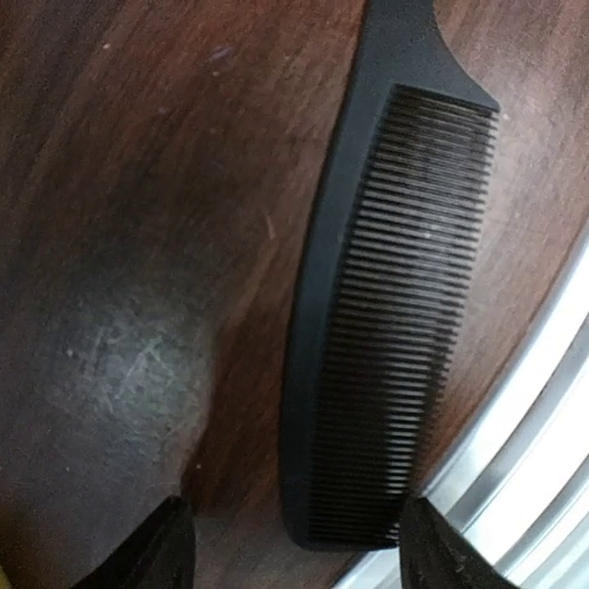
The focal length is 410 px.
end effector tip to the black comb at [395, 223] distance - 74 millimeters
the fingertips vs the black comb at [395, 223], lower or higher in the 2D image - lower
